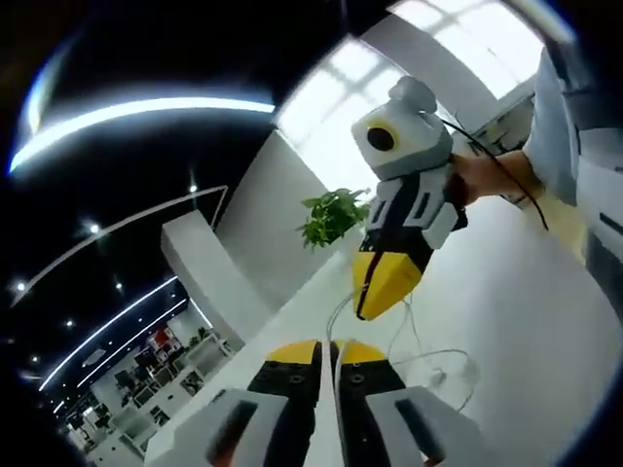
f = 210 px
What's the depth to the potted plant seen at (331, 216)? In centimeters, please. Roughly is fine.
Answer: 87 centimeters from the camera.
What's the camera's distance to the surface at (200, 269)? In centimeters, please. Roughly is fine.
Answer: Its depth is about 240 centimeters.
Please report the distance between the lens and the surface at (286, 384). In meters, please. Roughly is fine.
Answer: Maybe 0.06 meters.
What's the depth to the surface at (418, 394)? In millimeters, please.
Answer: Around 48 millimeters.
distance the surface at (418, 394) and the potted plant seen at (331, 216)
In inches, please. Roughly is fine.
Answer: Best guess: 33 inches.
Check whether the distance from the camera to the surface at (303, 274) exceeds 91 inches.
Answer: Yes.
